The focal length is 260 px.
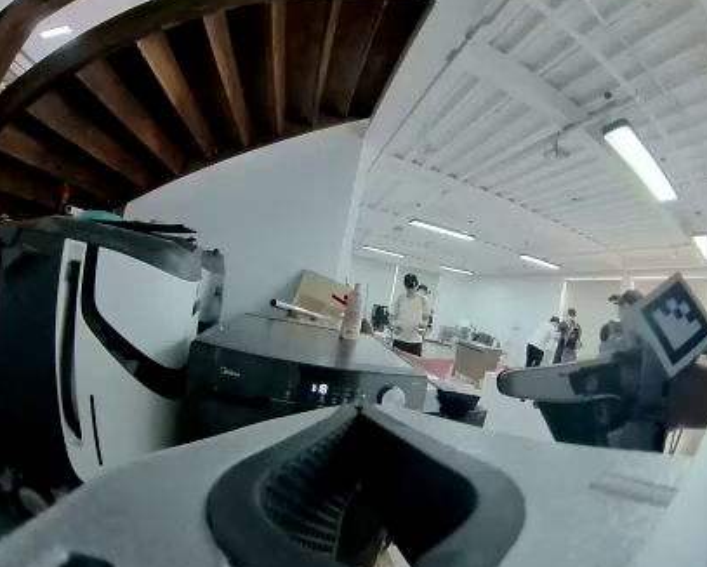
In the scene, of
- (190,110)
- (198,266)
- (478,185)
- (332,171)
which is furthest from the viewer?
(478,185)

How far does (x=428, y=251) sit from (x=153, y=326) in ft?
18.313

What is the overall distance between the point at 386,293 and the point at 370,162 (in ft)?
15.604

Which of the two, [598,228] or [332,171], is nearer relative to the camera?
[332,171]

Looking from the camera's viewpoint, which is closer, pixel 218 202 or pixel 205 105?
pixel 205 105

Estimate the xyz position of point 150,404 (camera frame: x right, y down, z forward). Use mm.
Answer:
(-596, 356, 623)

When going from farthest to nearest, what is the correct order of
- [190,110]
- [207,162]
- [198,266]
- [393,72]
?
1. [207,162]
2. [393,72]
3. [190,110]
4. [198,266]

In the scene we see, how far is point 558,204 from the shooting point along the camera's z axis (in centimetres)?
292.2

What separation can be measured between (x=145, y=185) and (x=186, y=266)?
141.4cm

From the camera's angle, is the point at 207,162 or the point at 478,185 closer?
the point at 207,162

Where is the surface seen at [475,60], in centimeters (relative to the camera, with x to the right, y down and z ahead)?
(68.9, -127.4, 113.9)

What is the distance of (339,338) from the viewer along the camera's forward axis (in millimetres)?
969

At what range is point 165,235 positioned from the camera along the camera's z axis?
2.542 feet

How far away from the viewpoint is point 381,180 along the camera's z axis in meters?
3.570

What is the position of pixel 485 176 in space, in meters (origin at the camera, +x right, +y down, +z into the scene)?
(1.608, -1.305, 2.865)

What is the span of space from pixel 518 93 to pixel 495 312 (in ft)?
16.104

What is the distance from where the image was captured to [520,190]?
2927 mm

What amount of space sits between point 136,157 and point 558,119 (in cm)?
290.6

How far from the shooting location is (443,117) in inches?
80.40

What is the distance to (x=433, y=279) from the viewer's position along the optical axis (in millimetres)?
6467

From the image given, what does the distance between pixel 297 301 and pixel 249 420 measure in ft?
4.329

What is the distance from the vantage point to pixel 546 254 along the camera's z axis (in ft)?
15.256

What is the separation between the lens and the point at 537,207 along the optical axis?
3234 millimetres
